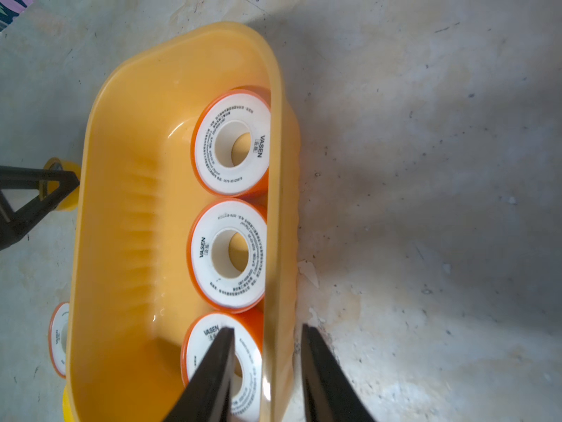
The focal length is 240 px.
The gap between the jaw tips and the orange-rimmed sealing tape spool near (229, 283) is about 64 mm.
In the left-right direction, the yellow tub near (136, 304) is displaced from the claw by 104 mm left.
Counting only the direction the gripper points, the yellow tub near (136, 304) is ahead of the jaw tips by 79 mm.
